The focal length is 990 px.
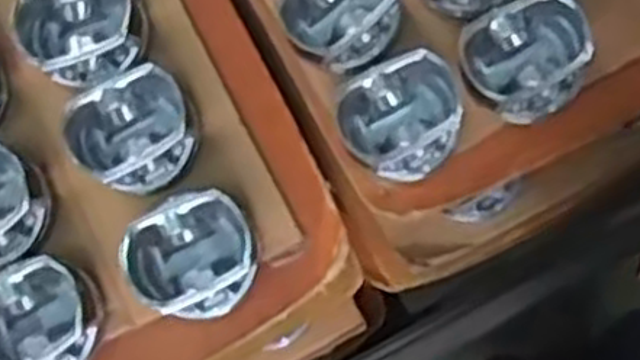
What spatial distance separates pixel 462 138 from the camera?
2.062 ft

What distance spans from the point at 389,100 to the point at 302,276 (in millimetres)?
120

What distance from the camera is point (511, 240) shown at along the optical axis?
26.97 inches

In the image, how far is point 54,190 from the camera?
24.09 inches

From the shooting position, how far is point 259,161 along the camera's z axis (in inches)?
24.62

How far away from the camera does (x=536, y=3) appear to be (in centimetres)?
60.1

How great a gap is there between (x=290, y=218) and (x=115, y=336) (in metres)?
0.128

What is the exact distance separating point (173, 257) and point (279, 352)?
14.5cm

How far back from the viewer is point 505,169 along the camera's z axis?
0.634 metres

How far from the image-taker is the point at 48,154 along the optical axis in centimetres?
62.8

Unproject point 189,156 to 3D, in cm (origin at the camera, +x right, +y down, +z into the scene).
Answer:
(-8.1, -1.5, 60.8)

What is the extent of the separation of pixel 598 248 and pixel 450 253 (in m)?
0.130

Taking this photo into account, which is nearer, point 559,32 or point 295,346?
point 559,32

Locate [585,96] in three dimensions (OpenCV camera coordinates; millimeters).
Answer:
(167, -53, 634)

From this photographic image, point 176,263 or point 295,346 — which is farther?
point 295,346

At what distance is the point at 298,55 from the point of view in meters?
0.645

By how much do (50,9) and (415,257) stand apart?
0.290 metres

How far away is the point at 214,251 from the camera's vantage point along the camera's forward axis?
0.601 m

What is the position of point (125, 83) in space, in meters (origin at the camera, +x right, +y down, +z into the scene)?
(-0.116, -0.057, 0.585)

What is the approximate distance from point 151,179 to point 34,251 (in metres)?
0.084
